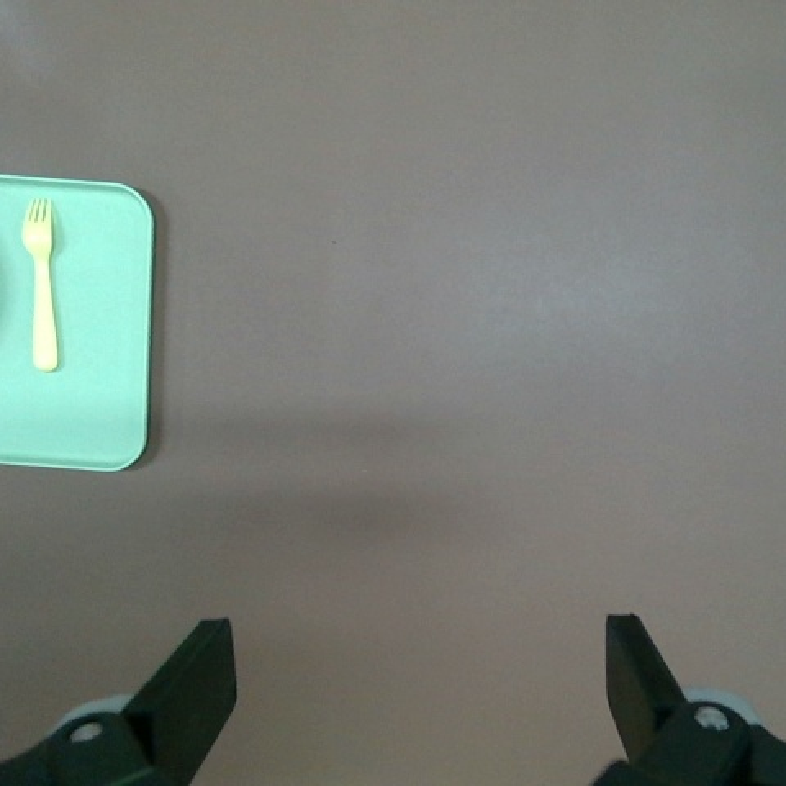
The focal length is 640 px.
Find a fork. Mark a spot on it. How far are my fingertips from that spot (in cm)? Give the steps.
Where the fingertips would meet: at (420, 626), depth ≈ 16.4 cm
Fork: at (43, 282), depth ≈ 58.2 cm
Forward = object depth - fingertip depth = 58.2 - 16.4 = 41.8 cm
Right of the fingertips ≈ -37.8 cm
Down from the fingertips ≈ -16.5 cm
Total distance = √(forward² + right² + down²) = √(41.8² + (-37.8)² + (-16.5)²) = 58.7 cm
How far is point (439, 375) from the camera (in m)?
0.60
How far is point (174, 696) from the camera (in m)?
0.12
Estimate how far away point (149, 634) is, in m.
0.61
